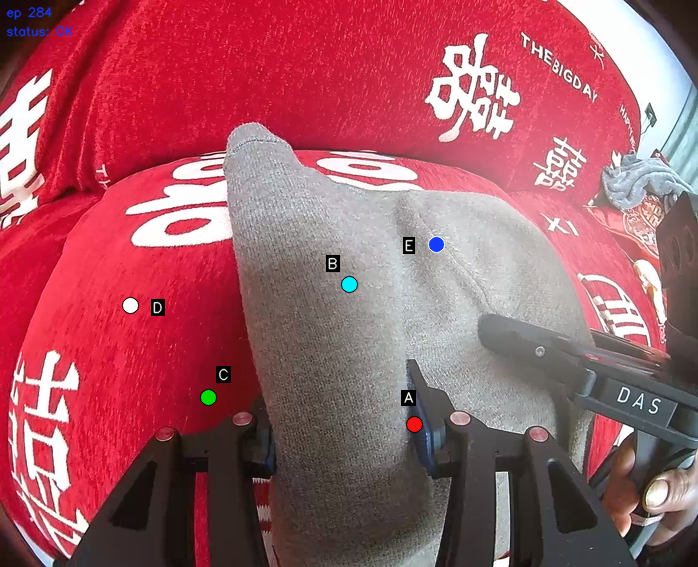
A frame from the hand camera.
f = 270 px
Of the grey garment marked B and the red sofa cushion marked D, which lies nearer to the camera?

The grey garment.

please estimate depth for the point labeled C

13.1 centimetres.

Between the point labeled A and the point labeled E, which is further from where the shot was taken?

The point labeled E.

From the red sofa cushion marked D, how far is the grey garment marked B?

17.4 centimetres.

